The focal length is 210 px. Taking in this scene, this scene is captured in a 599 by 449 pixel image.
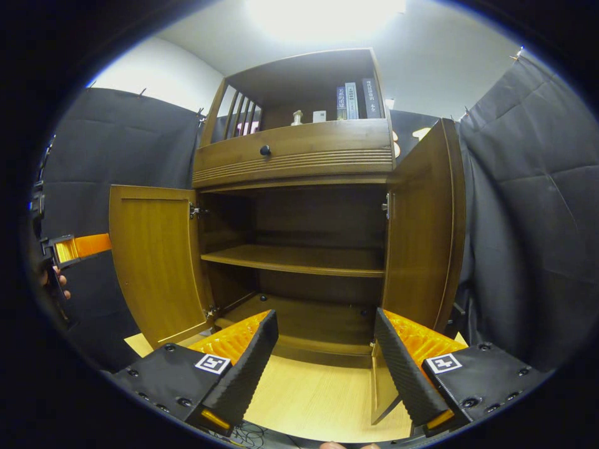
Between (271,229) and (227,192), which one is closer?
(227,192)

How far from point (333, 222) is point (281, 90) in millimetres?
672

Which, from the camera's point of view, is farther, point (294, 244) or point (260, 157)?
point (294, 244)

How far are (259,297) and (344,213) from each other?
21.44 inches

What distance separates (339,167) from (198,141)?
4.068 ft

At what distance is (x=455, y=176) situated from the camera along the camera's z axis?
0.309 feet

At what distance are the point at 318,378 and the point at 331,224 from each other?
60.9cm

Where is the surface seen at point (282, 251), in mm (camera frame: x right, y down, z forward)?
(-53, 96, 619)

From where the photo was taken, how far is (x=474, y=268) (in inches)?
26.61

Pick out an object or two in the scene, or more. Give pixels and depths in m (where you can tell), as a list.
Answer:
- pale wood floor (314, 398)
- inner shelf (294, 259): 0.520 m
- dark knob (264, 150): 0.431 m

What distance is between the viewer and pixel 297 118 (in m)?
0.635

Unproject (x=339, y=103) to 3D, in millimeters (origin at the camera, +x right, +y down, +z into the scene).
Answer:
(108, -422, 501)

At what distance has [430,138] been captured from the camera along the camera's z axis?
4.66 inches

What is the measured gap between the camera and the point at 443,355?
5.3 cm

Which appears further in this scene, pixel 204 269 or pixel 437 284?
pixel 204 269

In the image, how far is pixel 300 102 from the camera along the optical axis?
2.433 feet

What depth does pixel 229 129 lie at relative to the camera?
0.672m

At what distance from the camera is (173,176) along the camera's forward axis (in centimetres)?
105.8
